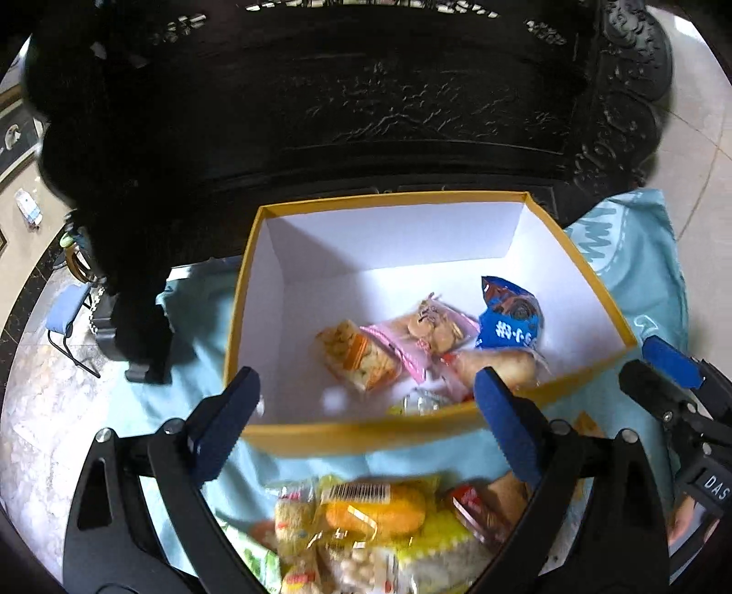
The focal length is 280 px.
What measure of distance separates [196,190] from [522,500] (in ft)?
1.592

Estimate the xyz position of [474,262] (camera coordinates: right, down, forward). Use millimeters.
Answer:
(153, -40, 374)

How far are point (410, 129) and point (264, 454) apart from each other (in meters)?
0.384

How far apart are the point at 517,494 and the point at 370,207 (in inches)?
12.50

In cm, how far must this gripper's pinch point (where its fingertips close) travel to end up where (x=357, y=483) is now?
13.2

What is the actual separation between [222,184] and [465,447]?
0.402 meters

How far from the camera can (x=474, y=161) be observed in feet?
1.101

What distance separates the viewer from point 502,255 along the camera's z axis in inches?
14.60

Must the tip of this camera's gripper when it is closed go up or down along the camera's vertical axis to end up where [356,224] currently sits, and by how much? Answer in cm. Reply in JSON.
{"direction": "up", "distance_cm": 10.9}

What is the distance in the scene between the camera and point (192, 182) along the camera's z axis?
0.954ft

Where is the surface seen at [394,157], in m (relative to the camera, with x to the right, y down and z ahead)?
(0.035, -0.165, 0.321)

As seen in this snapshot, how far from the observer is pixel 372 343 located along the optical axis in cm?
27.2

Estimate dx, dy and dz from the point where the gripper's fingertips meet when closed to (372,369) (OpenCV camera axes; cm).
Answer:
(0.6, 3.9, 12.5)

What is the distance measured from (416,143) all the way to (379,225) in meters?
0.117

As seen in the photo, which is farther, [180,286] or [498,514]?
[180,286]

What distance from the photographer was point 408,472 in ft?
0.690

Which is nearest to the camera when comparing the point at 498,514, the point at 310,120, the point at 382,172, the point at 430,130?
the point at 498,514

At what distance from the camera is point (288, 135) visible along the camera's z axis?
0.911ft

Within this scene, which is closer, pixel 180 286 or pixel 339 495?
pixel 339 495

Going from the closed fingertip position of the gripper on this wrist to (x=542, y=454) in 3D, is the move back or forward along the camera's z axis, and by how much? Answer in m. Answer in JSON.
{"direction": "back", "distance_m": 0.073}

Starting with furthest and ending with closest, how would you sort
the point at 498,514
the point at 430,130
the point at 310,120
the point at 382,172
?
the point at 382,172 > the point at 430,130 > the point at 310,120 > the point at 498,514

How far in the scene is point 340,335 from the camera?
0.913 ft

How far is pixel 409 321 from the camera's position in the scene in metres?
0.285

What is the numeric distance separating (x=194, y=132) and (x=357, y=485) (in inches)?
15.53

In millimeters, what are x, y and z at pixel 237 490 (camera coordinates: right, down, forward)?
(-118, 184, 191)

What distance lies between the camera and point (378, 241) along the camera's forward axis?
0.333 metres

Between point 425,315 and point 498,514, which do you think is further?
point 425,315
